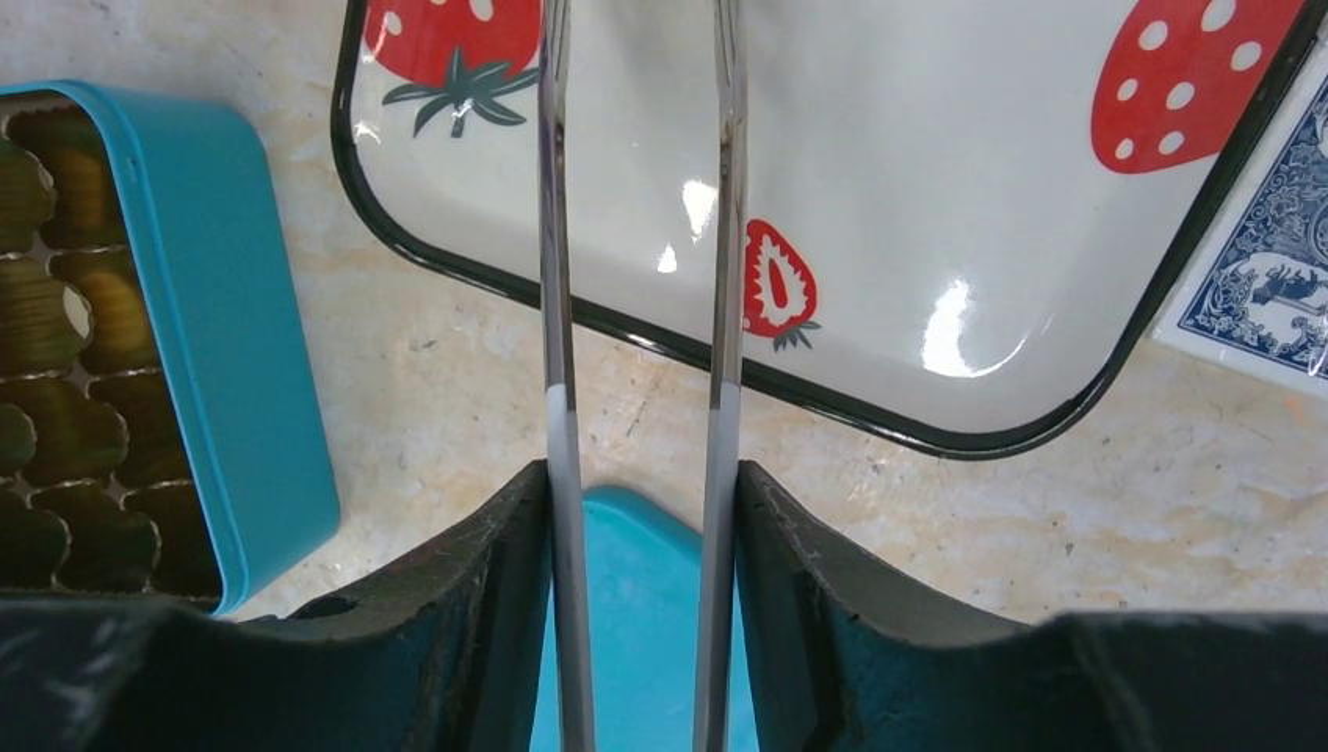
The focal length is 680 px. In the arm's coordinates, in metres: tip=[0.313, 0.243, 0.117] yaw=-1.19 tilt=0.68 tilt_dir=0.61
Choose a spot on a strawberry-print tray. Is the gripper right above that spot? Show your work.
Strawberry-print tray: pixel (1003, 144)
Spot straight below the gripper: (700, 380)
Error right in the image ≈ 0.092 m
Error up in the image ≈ 0.080 m
Image right, in the arm's axes = (cos(yaw), sin(yaw)) = (cos(-1.19), sin(-1.19)) = (0.372, -0.928)
Image up, in the arm's axes = (-sin(yaw), cos(yaw)) = (0.928, 0.372)
Move = error right × image right + error up × image up = 0.092 × (0.372, -0.928) + 0.080 × (0.928, 0.372) = (0.108, -0.056) m
Target = tip + move = (0.313, 0.243) + (0.108, -0.056) = (0.421, 0.187) m
Distance to move = √(0.108² + (-0.056)²) = 0.122 m
Lined up (within 0.02 m)? 0.122 ≥ 0.02, so no
